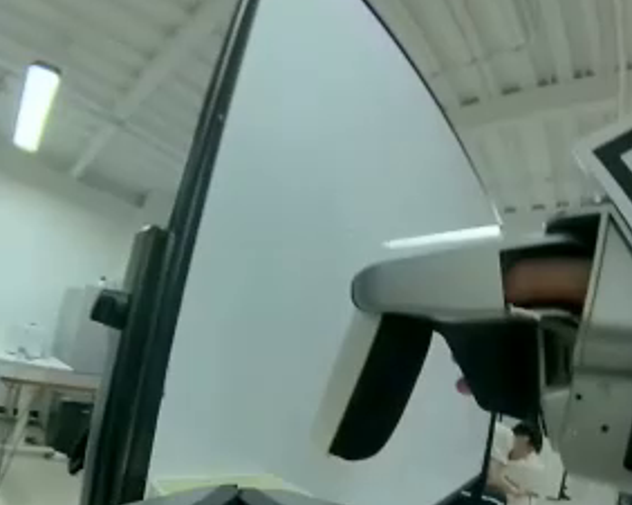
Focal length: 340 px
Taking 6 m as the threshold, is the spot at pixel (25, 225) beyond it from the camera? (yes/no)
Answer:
No.
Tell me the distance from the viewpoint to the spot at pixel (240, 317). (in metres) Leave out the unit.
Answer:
0.270
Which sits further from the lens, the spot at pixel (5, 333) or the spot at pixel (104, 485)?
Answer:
spot at pixel (5, 333)
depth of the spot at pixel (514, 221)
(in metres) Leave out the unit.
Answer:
4.428
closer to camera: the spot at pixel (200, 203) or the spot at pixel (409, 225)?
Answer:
spot at pixel (200, 203)
